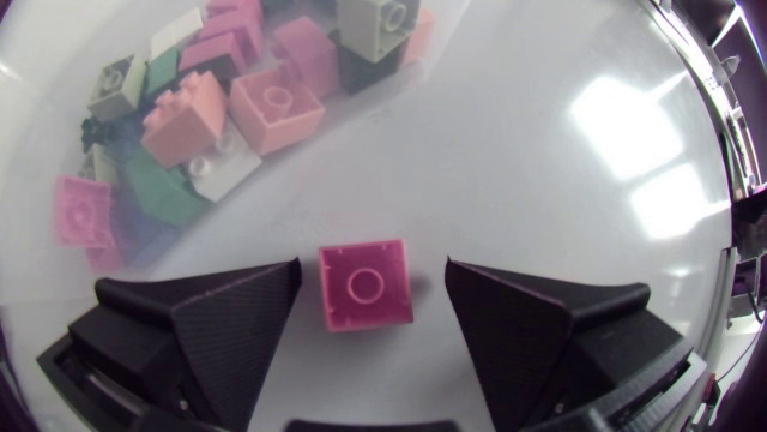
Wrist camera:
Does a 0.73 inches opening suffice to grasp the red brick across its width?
nope
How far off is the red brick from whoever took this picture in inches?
3.8 inches
